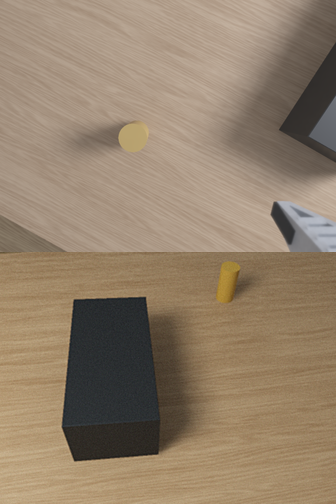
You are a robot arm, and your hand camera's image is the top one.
Operator: For the cylinder, what's the left/right correction for the gripper? I need it in mm.
Robot: 14 mm right
Operator: If the end effector travels 550 mm straight along where it's pointed, does it stop short of the cylinder?
Robot: no
